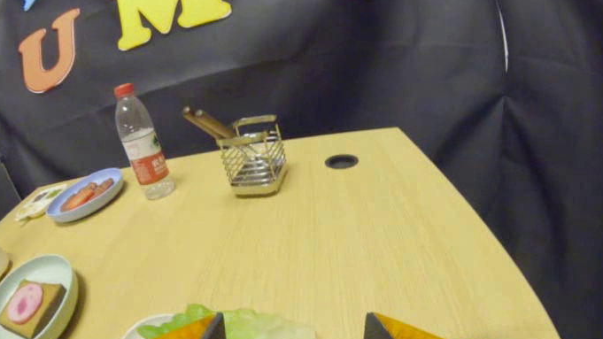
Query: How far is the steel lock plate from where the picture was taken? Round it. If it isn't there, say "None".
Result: None
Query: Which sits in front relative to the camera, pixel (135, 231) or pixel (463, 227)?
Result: Pixel (463, 227)
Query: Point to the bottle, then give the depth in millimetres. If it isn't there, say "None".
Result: (143, 145), 441 millimeters
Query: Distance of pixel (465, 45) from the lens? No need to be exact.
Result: 629 millimeters
